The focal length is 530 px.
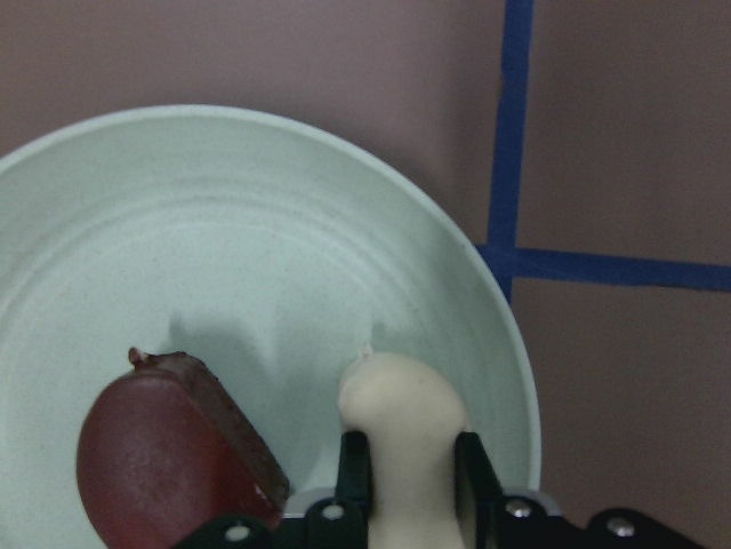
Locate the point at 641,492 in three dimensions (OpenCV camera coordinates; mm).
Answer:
(95, 76, 184)

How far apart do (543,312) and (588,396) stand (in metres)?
0.03

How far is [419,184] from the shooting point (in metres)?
0.18

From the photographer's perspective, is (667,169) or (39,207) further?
(667,169)

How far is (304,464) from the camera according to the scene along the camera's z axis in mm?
175

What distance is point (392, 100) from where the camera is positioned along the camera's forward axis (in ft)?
0.59

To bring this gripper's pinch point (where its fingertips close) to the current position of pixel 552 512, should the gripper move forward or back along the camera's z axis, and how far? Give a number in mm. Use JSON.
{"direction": "back", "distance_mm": 46}

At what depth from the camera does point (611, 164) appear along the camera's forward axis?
18.3cm

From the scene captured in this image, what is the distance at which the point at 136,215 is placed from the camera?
168 mm

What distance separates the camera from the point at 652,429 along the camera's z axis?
0.605 feet

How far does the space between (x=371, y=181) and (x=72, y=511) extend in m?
0.14

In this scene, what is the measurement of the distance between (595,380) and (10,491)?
19.7 cm

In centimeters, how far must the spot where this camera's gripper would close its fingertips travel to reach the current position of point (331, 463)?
2.9

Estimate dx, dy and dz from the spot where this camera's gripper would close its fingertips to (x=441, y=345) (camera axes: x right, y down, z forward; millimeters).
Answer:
(11, -35, 11)

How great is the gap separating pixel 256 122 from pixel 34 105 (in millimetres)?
83

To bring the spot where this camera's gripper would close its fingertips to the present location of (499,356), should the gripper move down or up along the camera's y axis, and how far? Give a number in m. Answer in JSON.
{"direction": "up", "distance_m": 0.034}

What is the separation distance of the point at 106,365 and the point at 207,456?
0.06m

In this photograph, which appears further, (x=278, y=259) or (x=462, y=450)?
(x=278, y=259)

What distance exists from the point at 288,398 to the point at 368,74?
0.11 meters

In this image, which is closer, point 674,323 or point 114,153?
point 114,153

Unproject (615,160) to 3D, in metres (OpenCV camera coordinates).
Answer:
(0.085, -0.039, 0.184)

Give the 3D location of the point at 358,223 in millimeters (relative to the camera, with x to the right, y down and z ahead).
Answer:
(-4, -16, 168)

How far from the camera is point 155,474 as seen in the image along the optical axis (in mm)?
137

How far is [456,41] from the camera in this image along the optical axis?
0.18m

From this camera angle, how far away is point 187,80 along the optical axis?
0.577 ft
